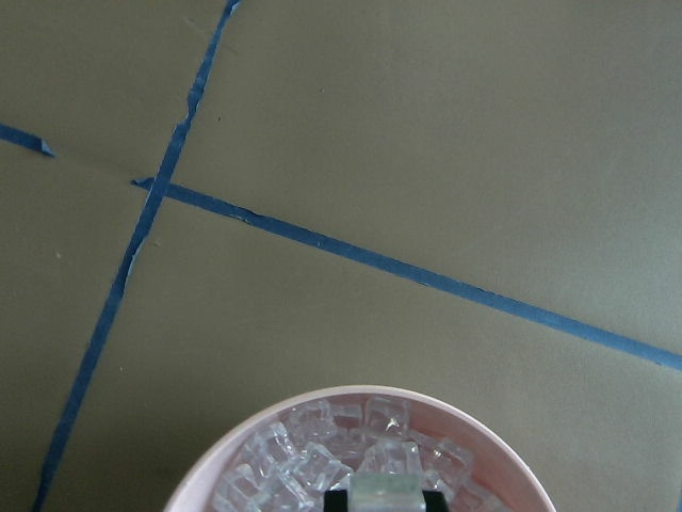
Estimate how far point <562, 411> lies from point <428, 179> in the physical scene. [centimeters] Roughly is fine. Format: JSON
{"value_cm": 18}
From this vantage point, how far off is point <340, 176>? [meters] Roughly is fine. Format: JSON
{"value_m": 0.34}
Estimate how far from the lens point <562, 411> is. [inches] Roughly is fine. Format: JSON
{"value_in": 13}
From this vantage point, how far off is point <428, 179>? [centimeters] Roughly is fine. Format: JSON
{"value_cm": 35}
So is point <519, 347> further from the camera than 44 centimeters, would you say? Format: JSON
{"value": false}
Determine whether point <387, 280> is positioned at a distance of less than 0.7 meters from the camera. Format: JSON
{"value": true}
